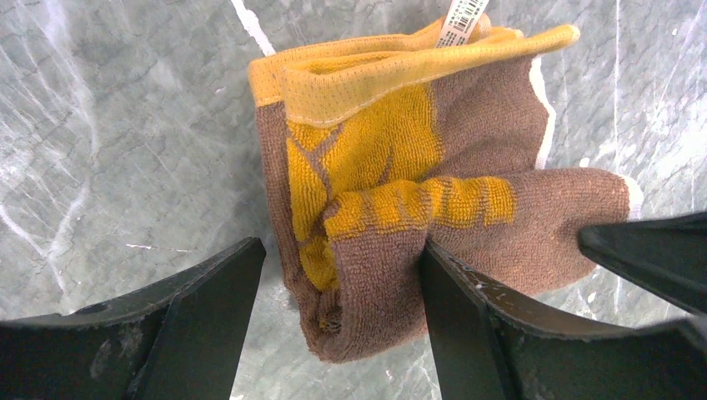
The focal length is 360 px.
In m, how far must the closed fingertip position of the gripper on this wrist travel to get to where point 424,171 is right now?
0.047

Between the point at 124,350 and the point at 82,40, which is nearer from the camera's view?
the point at 124,350

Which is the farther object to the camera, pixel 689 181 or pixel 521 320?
pixel 689 181

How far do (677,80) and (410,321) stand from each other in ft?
0.777

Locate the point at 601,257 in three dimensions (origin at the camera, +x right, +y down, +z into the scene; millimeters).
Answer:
(89, 20, 127)

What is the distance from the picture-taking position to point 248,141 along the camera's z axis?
0.143 meters

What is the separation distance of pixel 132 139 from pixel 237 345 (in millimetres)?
82

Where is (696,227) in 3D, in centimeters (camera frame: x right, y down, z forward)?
(11.5, 0.9, 11.9)

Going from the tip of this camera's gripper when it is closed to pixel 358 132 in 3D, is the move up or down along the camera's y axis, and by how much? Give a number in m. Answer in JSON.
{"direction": "up", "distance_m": 0.043}

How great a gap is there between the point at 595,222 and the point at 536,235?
0.088ft

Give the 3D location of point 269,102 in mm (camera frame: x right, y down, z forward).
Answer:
(-29, -34, 124)

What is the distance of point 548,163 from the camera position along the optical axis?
0.201 meters

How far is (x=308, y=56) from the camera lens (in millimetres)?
126

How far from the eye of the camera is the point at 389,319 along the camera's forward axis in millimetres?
130

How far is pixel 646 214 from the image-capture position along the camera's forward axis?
24.2 centimetres

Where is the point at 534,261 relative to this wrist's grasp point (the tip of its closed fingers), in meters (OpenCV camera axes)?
(0.084, 0.008, 0.003)

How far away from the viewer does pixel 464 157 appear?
0.155m

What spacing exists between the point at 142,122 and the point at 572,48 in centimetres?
21.0

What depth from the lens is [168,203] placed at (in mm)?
138

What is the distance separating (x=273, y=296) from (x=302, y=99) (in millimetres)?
89

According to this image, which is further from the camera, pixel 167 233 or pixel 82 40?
pixel 167 233

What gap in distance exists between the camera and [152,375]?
0.224 ft

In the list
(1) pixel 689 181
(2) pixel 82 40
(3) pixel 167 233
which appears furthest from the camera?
(1) pixel 689 181

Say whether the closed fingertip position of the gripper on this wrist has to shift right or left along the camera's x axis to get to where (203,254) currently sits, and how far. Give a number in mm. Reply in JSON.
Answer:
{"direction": "left", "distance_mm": 55}

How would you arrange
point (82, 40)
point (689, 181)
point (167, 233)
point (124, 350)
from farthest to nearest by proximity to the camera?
1. point (689, 181)
2. point (167, 233)
3. point (82, 40)
4. point (124, 350)

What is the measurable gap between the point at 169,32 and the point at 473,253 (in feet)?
0.460

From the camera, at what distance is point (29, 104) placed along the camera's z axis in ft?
0.383
